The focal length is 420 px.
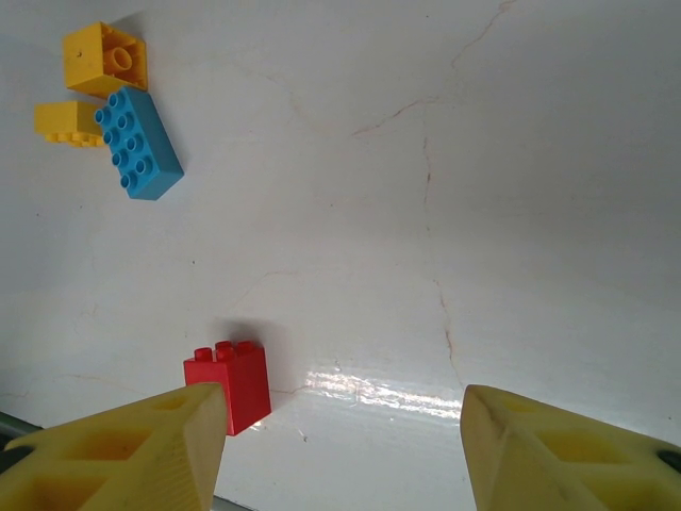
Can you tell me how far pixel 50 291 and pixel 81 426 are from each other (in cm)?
32.7

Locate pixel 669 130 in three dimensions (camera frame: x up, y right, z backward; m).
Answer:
(0.045, 0.120, -0.150)

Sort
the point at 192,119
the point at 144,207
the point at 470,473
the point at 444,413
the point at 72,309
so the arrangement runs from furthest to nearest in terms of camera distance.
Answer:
1. the point at 72,309
2. the point at 144,207
3. the point at 192,119
4. the point at 444,413
5. the point at 470,473

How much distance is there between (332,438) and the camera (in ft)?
0.727

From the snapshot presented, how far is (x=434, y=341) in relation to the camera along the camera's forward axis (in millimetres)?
194

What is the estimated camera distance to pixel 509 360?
0.179 meters

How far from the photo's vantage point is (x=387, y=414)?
0.677 ft

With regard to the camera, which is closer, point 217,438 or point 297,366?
point 217,438

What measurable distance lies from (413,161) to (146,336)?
21.5cm

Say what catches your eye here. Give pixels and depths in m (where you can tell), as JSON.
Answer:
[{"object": "red brick", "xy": [229, 381]}, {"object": "blue brick", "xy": [138, 144], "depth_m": 0.247}]

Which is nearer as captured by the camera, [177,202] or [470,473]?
[470,473]

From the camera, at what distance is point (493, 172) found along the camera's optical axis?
0.585 feet

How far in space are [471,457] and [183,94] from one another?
0.837 ft

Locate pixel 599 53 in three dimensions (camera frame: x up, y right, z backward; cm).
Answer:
(7.7, 10.0, -15.9)

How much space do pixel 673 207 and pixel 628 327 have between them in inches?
1.85

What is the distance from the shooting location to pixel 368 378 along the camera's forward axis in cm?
21.0

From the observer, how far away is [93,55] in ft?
0.813

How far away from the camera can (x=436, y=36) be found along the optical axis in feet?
0.611
